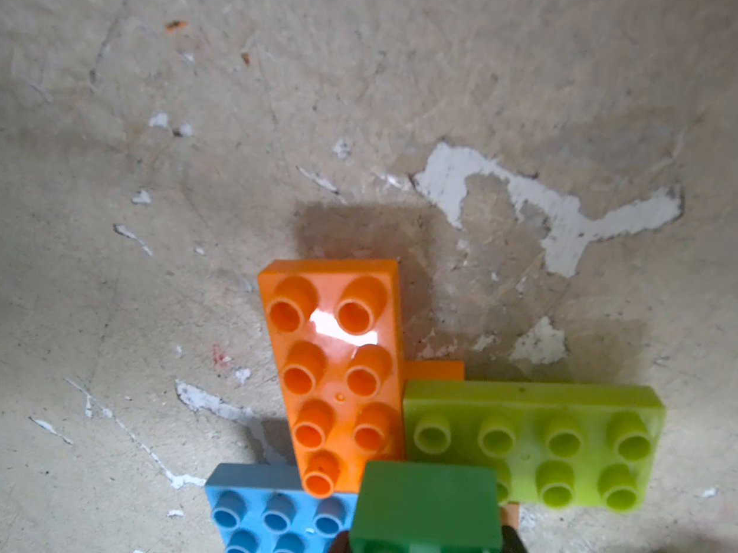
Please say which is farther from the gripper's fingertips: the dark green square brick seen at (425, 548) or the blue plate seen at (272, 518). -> the blue plate
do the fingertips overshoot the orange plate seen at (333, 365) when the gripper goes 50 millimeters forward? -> yep
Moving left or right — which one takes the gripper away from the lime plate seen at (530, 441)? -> left
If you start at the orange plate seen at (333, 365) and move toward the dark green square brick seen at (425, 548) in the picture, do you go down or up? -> down
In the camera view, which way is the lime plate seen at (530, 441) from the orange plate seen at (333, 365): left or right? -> right
